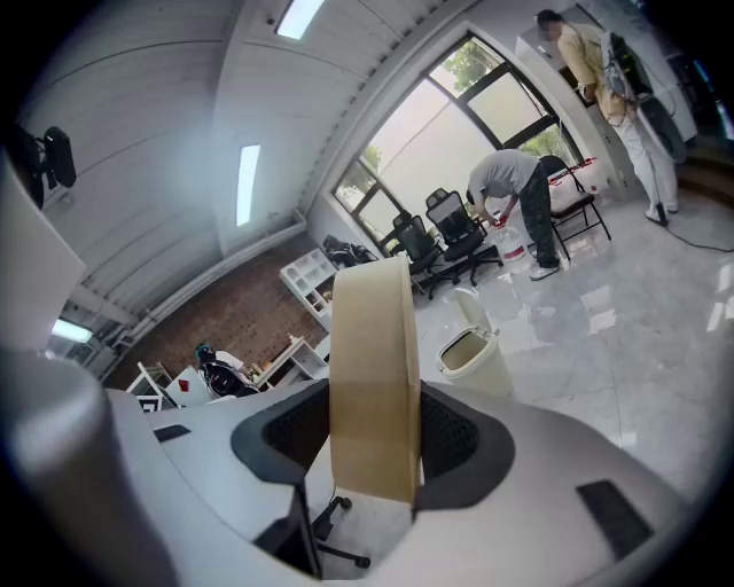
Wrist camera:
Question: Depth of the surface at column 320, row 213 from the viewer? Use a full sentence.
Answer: Looking through the camera, the surface at column 320, row 213 is about 9.8 feet away.

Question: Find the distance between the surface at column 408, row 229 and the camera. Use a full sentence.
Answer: The distance between the lens and the surface at column 408, row 229 is 7.5 feet.

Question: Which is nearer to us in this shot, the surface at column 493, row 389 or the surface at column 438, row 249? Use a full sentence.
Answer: Comparing the surface at column 493, row 389 with the surface at column 438, row 249, the nearer to the camera is the surface at column 493, row 389.

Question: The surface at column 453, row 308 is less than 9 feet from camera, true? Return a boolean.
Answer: true

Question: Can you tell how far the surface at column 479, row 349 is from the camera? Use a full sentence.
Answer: Along the camera's viewing axis, the surface at column 479, row 349 is 2.3 feet out.

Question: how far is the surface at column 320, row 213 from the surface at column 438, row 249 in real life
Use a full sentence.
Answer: The vector from the surface at column 438, row 249 to the surface at column 320, row 213 has a length of 7.4 feet.

